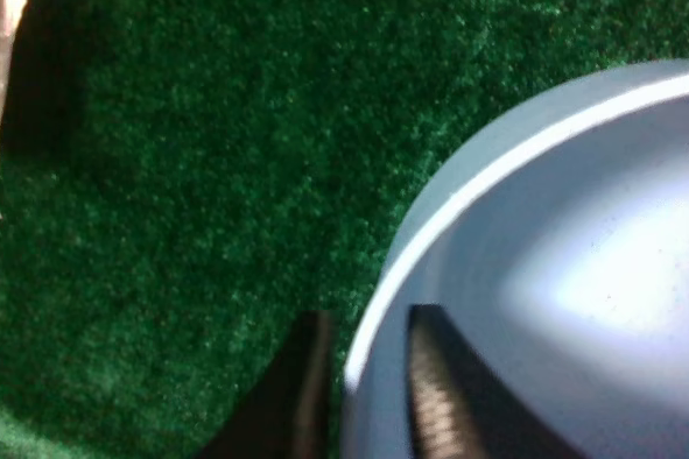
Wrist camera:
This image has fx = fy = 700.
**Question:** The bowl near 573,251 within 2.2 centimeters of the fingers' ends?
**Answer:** Nope

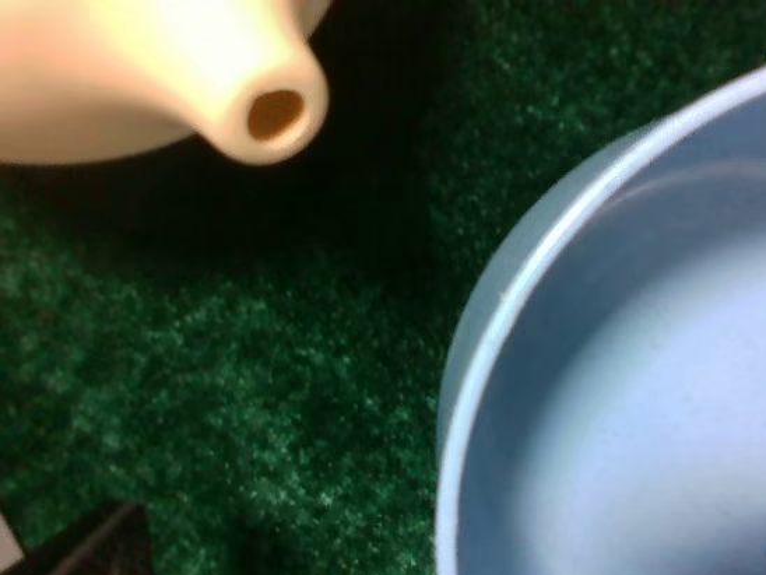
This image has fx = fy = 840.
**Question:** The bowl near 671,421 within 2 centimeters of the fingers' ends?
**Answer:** Nope

